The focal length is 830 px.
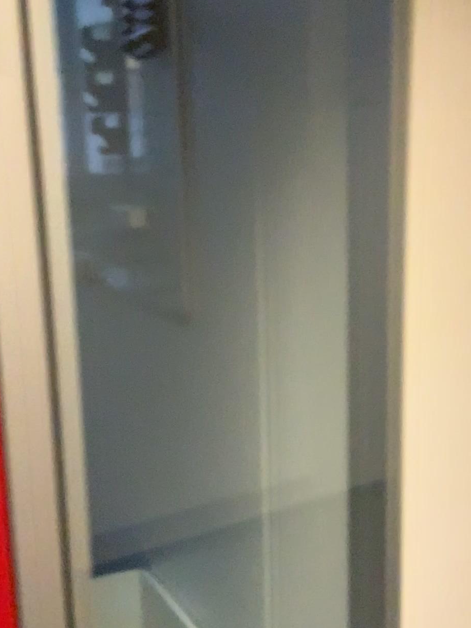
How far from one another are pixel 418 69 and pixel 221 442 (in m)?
0.91

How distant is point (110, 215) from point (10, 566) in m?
1.24

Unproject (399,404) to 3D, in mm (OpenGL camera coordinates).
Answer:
(220, -121, -1119)

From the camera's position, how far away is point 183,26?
1595 mm

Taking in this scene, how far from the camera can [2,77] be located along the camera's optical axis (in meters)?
0.78

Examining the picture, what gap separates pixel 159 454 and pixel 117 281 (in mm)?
431

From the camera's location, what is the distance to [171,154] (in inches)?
66.3

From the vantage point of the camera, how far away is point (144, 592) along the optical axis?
215 cm

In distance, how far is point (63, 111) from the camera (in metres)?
2.14

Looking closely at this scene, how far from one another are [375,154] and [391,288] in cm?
17

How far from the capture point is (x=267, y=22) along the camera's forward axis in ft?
4.40

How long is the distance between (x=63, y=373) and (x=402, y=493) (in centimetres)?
53

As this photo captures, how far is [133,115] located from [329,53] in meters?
0.69

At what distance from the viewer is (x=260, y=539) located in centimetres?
161

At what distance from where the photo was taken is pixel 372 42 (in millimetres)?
1035

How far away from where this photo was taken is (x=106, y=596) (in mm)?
2209

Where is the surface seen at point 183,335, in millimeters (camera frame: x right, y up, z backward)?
(-111, -45, -1772)

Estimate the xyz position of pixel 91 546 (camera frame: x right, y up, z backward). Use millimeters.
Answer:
(-410, -661, -2382)
